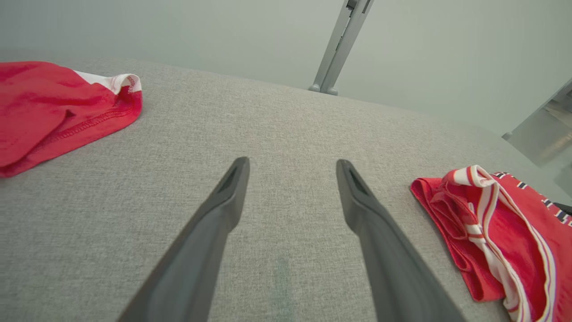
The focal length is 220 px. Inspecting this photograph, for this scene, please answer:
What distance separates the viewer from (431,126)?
0.412m

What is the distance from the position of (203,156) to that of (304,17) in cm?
51.3

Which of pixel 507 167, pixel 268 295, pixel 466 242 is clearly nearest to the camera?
pixel 268 295

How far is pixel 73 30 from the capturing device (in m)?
0.493

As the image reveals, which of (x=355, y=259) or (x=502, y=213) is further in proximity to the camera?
(x=502, y=213)

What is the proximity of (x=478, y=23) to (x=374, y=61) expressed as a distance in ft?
1.044

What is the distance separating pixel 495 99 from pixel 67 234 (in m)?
1.221

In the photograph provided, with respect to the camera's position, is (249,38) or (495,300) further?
(249,38)

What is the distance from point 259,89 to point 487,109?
3.331 feet

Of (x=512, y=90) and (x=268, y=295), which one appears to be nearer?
(x=268, y=295)

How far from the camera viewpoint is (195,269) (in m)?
0.058

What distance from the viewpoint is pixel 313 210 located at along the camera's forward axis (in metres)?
0.190

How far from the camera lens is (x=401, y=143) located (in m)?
0.313

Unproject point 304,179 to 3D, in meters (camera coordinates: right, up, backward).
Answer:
(0.020, -0.026, -0.212)

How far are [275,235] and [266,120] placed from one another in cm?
14.4

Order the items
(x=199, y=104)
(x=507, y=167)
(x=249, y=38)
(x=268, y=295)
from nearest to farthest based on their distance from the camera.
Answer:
(x=268, y=295), (x=199, y=104), (x=507, y=167), (x=249, y=38)

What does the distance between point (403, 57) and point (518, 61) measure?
45.2 centimetres

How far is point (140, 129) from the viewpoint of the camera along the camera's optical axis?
0.204 m

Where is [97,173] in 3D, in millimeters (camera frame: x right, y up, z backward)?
(-143, -16, -163)

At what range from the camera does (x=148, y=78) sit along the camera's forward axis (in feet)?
0.903

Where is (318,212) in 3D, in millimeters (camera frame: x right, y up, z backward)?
(30, -52, -190)

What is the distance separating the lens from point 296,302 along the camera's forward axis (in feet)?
0.462

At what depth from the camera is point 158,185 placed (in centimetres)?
17.0
